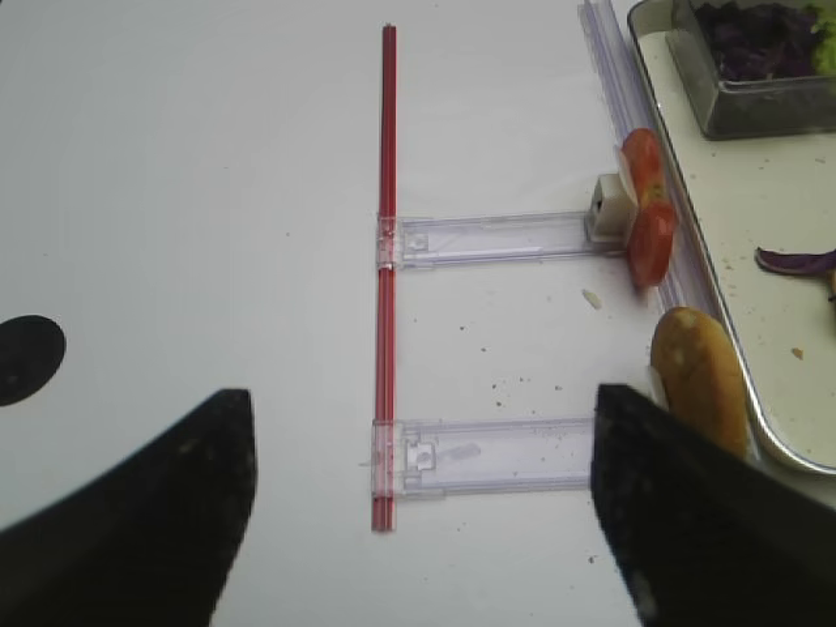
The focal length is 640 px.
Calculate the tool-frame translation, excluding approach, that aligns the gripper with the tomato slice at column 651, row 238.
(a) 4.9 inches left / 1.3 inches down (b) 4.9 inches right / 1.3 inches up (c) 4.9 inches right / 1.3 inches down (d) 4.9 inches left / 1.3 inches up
c

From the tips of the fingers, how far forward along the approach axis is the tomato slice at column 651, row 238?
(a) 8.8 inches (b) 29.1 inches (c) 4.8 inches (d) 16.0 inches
a

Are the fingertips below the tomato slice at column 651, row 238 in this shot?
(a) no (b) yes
b

